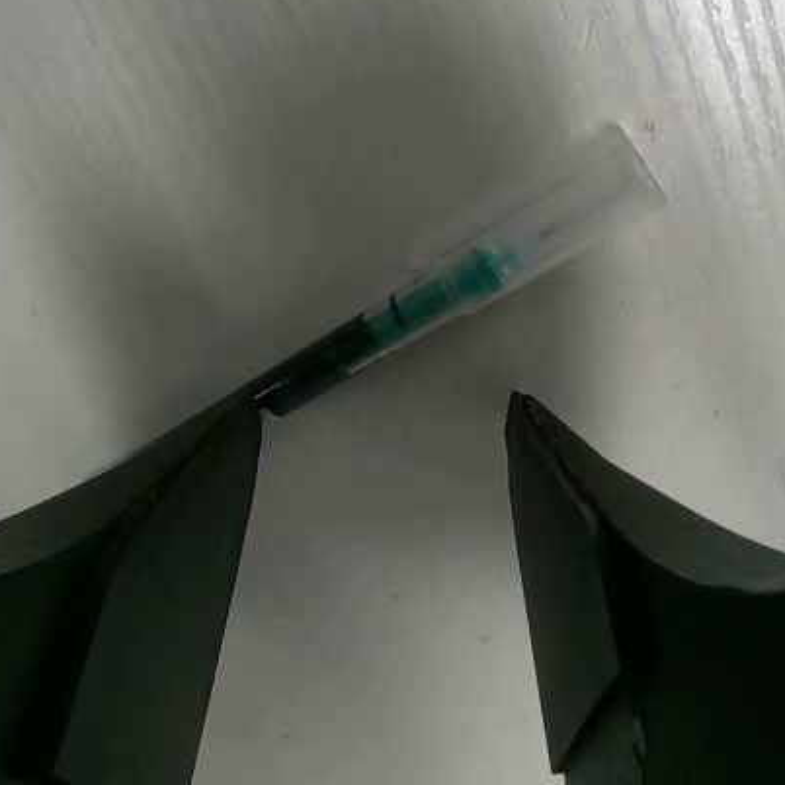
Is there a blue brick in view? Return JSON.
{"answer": false}

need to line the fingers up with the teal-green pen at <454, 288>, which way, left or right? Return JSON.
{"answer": "right"}

